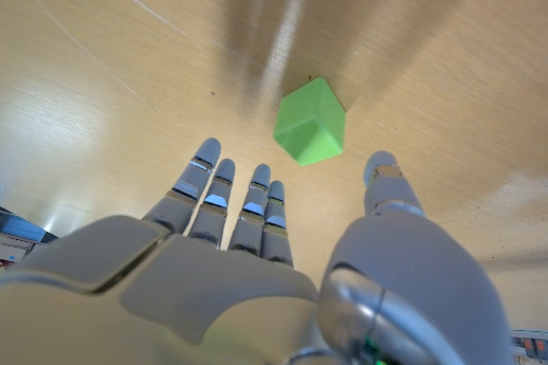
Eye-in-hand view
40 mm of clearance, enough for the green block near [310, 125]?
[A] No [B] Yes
[A] No
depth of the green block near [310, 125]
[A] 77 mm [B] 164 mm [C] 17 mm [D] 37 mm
[B] 164 mm
